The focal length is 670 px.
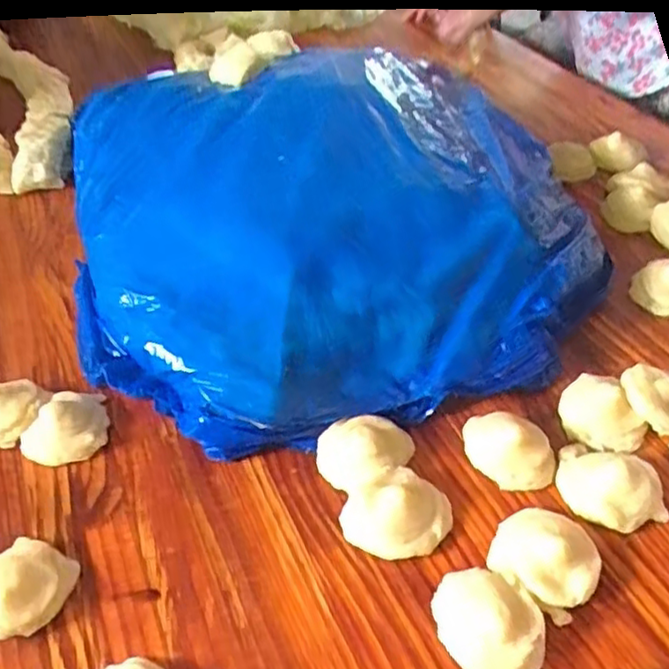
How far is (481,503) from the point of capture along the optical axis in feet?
1.981

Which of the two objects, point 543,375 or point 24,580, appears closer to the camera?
point 24,580

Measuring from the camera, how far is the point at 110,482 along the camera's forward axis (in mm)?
627

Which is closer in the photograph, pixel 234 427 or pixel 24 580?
pixel 24 580

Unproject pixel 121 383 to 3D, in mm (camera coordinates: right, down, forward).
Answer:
(-229, 53, 718)

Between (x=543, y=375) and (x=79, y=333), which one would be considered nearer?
(x=543, y=375)

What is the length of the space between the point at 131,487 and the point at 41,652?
15.5cm

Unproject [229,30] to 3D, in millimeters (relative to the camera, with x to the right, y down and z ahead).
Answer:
(-211, -611, 1338)

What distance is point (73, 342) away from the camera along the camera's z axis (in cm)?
77.1

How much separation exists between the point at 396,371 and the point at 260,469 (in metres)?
0.159

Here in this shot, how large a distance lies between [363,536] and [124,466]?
0.245 m

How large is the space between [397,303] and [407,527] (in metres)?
0.228

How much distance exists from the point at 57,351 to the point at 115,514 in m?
0.267

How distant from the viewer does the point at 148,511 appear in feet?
1.983

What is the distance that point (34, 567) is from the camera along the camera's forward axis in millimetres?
540

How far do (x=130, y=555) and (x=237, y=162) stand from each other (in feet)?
1.490

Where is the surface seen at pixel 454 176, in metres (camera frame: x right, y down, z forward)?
(0.141, -0.186, 0.783)

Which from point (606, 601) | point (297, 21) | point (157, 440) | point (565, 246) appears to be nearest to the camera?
point (606, 601)

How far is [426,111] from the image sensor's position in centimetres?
91.2

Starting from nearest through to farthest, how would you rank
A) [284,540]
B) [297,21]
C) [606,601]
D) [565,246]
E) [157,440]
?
[606,601]
[284,540]
[157,440]
[565,246]
[297,21]

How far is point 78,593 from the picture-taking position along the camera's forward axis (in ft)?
1.811

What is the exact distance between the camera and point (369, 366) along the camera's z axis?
63.5cm

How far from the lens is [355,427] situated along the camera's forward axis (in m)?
0.624
